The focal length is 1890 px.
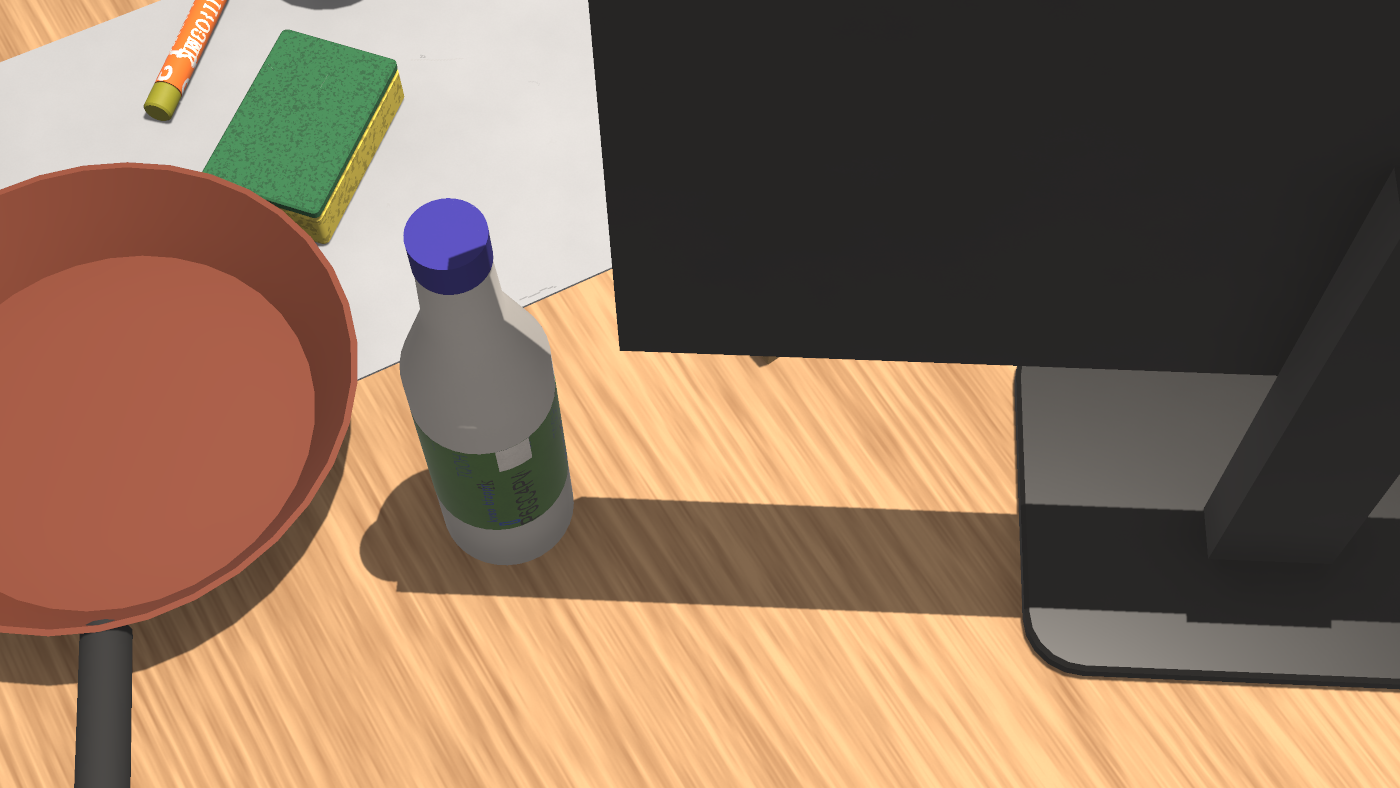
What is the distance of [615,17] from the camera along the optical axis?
56.9 cm

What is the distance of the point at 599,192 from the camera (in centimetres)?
94.7

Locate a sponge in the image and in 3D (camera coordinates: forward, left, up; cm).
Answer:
(309, 128), at (92.9, 19.2, 13.1)

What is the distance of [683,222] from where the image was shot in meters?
0.67

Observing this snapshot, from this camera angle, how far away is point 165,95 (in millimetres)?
959

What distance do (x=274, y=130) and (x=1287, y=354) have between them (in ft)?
1.62

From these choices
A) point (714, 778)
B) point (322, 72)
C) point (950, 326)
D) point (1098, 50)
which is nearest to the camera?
point (1098, 50)

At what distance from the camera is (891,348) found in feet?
2.43

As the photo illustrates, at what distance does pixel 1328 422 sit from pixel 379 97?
48.2cm

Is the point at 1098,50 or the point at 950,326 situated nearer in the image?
the point at 1098,50

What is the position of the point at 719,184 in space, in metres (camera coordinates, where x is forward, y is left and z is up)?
(0.646, -0.007, 0.072)

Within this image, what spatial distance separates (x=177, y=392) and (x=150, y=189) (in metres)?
0.10

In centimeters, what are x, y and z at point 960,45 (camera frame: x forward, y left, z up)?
(57.4, -7.9, 10.6)

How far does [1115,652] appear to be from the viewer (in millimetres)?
823

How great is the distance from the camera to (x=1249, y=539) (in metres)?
0.82

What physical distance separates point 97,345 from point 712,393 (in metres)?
0.29

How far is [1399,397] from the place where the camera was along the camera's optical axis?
27.65 inches

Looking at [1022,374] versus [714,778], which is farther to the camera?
[1022,374]
